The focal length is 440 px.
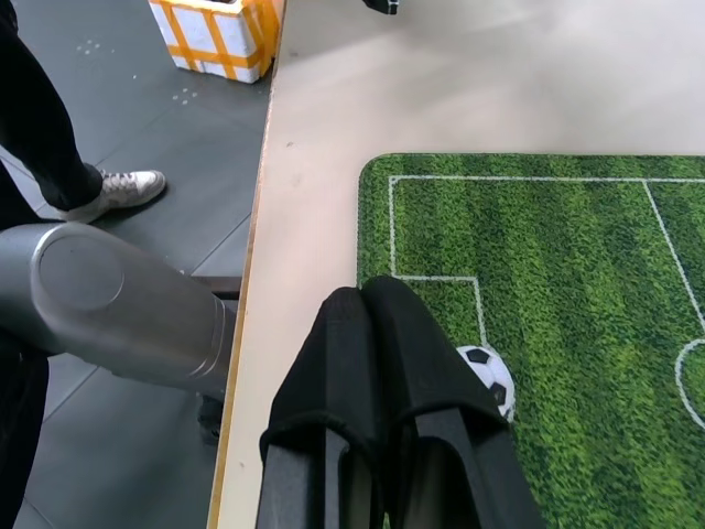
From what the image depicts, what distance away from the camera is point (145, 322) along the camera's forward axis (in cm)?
34.3

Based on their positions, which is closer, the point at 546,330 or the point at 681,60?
the point at 546,330

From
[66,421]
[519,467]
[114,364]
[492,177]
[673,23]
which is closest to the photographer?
[519,467]

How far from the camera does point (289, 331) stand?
16.3 centimetres

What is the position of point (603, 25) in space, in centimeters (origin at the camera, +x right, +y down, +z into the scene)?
(14.4, -13.4, 24.2)

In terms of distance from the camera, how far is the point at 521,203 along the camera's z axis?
0.181 m

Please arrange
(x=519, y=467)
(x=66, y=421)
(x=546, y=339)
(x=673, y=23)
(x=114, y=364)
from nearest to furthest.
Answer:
1. (x=519, y=467)
2. (x=546, y=339)
3. (x=673, y=23)
4. (x=114, y=364)
5. (x=66, y=421)

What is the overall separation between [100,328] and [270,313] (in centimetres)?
21.2

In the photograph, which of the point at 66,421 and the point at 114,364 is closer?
the point at 114,364

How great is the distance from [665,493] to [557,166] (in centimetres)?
12.7

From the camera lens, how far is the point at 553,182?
7.30 inches

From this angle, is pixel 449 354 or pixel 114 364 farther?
pixel 114 364

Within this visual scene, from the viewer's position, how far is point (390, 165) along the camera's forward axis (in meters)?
0.196

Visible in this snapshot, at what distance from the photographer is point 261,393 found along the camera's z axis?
151mm

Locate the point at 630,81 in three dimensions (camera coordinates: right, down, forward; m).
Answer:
(0.143, -0.092, 0.216)

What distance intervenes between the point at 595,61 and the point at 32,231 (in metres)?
0.365

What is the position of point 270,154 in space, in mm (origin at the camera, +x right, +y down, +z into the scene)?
(-36, -52, 208)

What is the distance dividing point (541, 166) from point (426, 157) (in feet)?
0.164

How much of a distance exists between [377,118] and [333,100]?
0.027m

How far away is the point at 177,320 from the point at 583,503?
0.324 meters

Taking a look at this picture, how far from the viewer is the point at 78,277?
30.3cm

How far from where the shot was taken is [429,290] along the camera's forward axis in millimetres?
164

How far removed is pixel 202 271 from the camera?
94.7 cm
